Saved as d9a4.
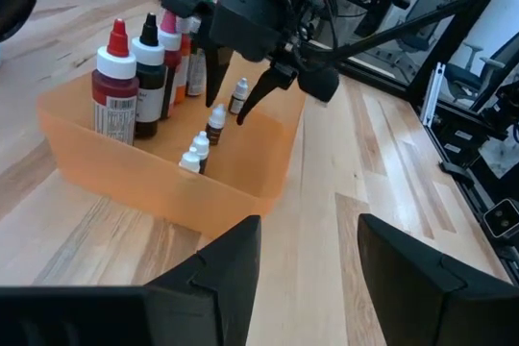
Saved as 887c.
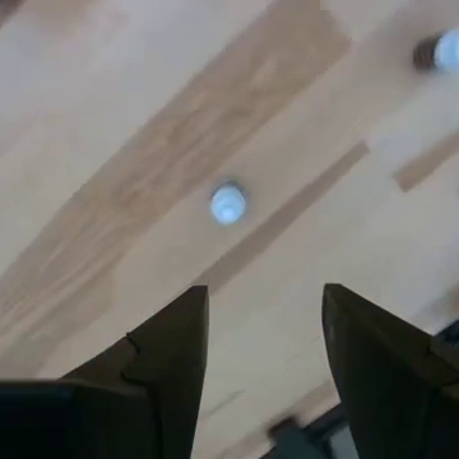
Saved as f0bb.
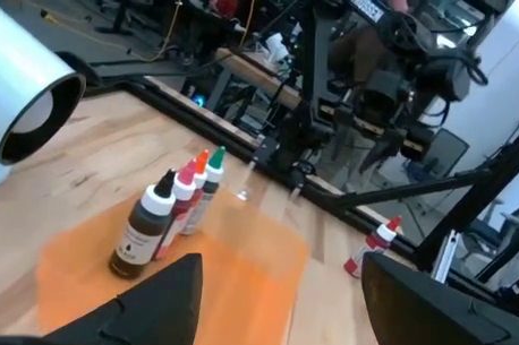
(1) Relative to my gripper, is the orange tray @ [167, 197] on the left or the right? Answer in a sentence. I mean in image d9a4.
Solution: To line up with the orange tray @ [167, 197], the gripper must shift left.
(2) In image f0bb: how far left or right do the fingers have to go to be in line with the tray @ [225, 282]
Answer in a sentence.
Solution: For the fingers to line up with the tray @ [225, 282], the hand should shift 4.2 centimeters to the left.
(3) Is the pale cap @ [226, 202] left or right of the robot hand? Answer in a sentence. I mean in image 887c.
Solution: Relative to my fingers, the pale cap @ [226, 202] is on my left.
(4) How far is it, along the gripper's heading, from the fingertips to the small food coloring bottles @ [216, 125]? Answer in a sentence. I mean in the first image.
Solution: Ignoring sideways offset, the small food coloring bottles @ [216, 125] is ahead of the fingertips along the gripper's axis by 24.6 centimeters.
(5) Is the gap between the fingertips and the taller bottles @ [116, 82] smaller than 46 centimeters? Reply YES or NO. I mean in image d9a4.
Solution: YES
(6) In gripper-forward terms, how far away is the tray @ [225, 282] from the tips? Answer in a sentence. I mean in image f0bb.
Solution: The axial distance from the jaws to the tray @ [225, 282] is 28.9 centimeters.
